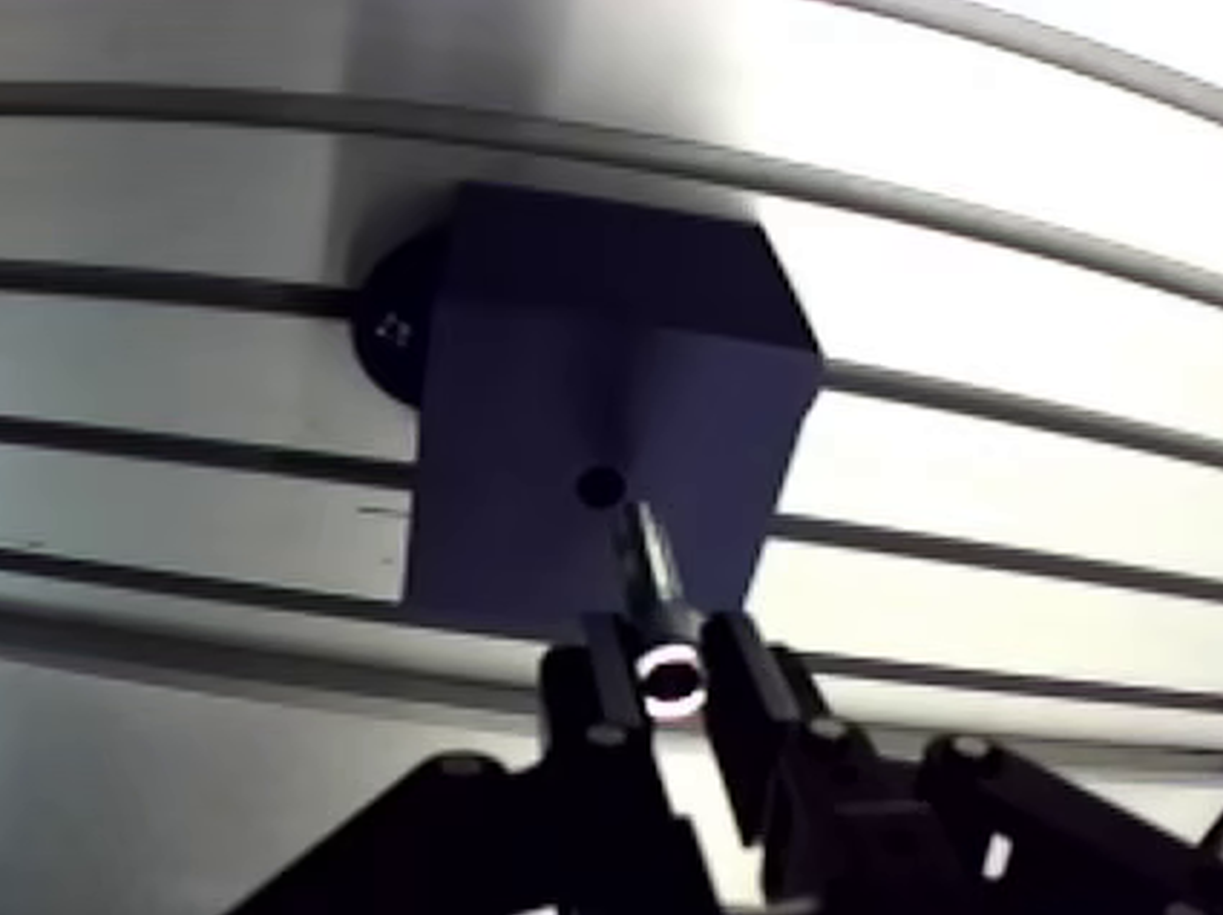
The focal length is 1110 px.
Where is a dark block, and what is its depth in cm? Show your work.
Position in the image: (623, 358)
Endpoints: (425, 399), (794, 445)
Size in the image = √((794 - 425)² + (445 - 399)²) = 372 px
Real size ≈ 7.3 cm
Distance from the camera = focal length × real size / size in the image = 1110 × 7.3 / 372 = 21.8 cm
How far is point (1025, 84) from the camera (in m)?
0.225
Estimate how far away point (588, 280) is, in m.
0.211
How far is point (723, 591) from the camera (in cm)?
23.3
